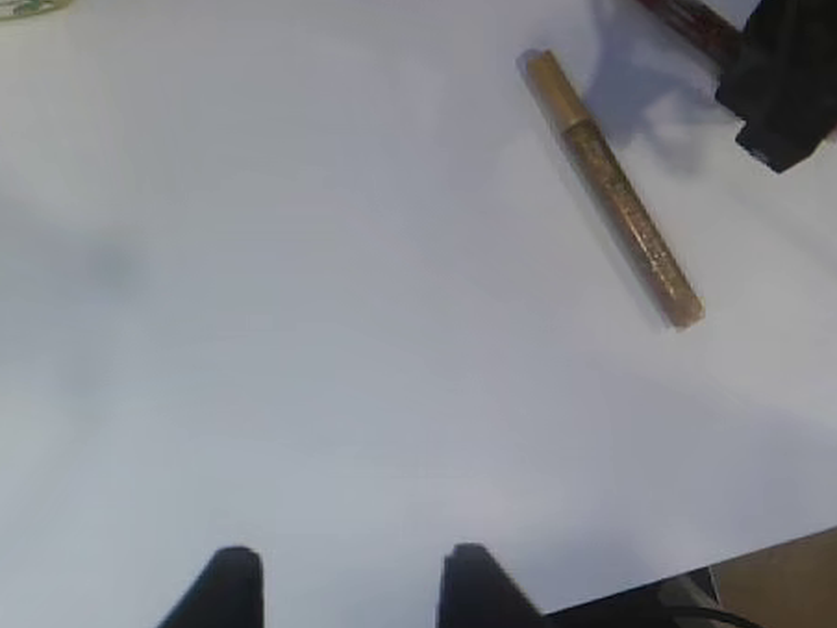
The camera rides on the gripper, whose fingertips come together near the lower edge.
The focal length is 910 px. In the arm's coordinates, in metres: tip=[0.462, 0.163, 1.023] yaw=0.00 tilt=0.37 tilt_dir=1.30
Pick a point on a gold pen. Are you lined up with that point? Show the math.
Gold pen: at (584, 139)
Going straight down, the gripper lands at: (279, 439)
Gap right in the picture ≈ 0.124 m
Gap up in the picture ≈ 0.125 m
Picture right, in the arm's axes = (cos(yaw), sin(yaw)) = (cos(0.00), sin(0.00)) = (1.000, 0.000)
Picture up, in the arm's axes = (-sin(yaw), cos(yaw)) = (0.000, 1.000)
Move = gap right * picture right + gap up * picture up = 0.124 * (1.000, 0.000) + 0.125 * (0.000, 1.000) = (0.124, 0.125) m
Target = tip + move = (0.462, 0.163) + (0.124, 0.125) = (0.586, 0.288) m
Distance to move = sqrt(0.124^2 + 0.125^2) = 0.176 m
Lined up (within 0.02 m)? 0.176 >= 0.02, so no
